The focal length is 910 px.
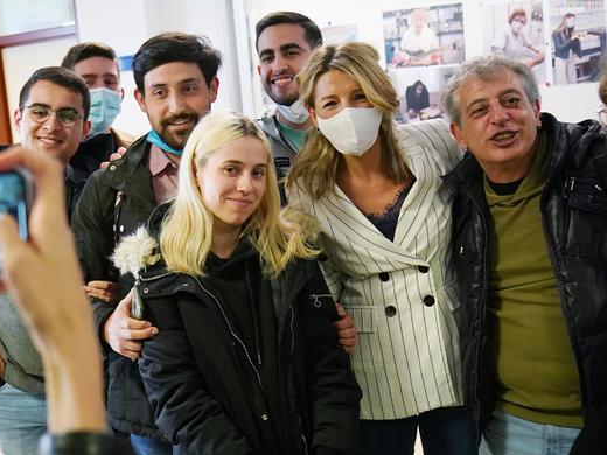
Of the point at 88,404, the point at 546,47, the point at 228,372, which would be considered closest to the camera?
the point at 88,404

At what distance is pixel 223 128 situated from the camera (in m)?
2.23

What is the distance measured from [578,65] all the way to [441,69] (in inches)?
29.1

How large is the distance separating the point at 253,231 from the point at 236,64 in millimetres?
3788

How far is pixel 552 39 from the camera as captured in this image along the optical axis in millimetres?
5068

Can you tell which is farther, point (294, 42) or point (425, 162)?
point (294, 42)

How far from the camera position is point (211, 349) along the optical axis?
6.80ft

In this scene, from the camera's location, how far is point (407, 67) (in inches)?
214

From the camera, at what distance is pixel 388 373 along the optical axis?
7.51 ft

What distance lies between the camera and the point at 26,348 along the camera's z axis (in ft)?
8.74

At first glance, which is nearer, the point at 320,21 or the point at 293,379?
the point at 293,379

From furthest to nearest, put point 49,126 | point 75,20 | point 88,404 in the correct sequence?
point 75,20
point 49,126
point 88,404

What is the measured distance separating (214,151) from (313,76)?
1.29ft

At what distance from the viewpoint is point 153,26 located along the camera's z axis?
6.13 m

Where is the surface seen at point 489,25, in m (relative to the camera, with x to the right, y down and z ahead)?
(1.01, -1.11, 5.20)

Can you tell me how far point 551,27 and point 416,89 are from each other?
2.65 ft

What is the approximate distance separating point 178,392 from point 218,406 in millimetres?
99

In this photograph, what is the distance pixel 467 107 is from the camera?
2253 millimetres

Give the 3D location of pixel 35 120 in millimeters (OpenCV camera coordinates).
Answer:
(-832, -333, 2780)

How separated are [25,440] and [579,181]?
1.78m

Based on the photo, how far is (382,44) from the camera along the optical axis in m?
5.47

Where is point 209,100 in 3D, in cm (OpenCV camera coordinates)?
(-29, -39, 279)

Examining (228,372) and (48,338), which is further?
(228,372)
